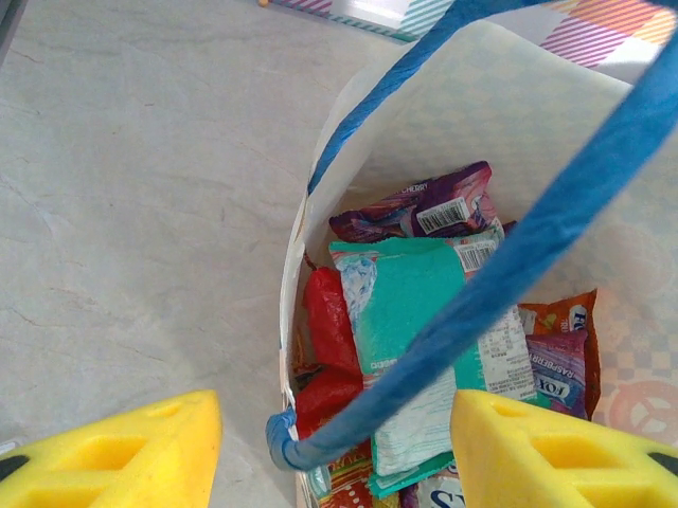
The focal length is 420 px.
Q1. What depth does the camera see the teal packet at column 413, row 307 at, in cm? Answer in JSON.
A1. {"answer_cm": 24.7}

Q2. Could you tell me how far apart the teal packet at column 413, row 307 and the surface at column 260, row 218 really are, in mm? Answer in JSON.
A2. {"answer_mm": 209}

